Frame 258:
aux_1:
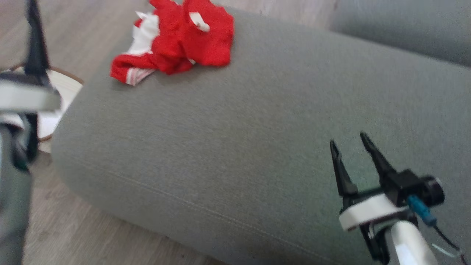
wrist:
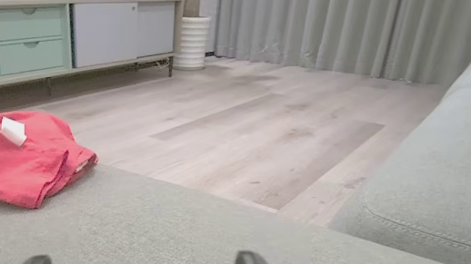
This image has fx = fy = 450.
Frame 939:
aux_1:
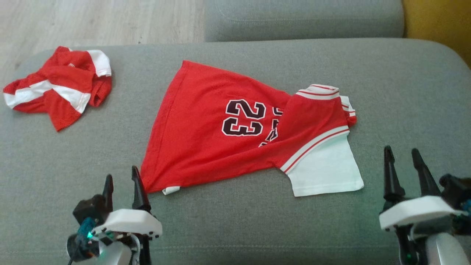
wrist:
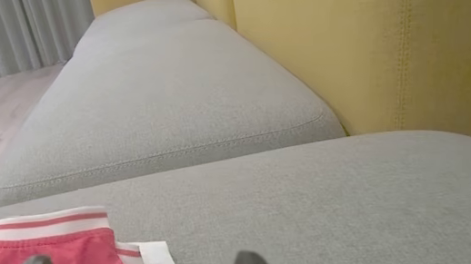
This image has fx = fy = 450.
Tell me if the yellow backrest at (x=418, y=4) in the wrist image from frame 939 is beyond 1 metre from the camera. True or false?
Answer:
False
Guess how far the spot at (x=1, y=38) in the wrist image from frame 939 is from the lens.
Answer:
3.49 metres
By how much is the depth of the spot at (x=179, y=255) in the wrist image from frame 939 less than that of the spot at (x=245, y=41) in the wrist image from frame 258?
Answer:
3.86 metres
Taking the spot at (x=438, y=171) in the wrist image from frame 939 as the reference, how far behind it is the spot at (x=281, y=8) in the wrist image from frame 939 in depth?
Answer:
0.60 metres
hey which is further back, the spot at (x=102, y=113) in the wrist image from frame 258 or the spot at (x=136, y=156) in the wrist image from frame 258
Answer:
The spot at (x=102, y=113) in the wrist image from frame 258
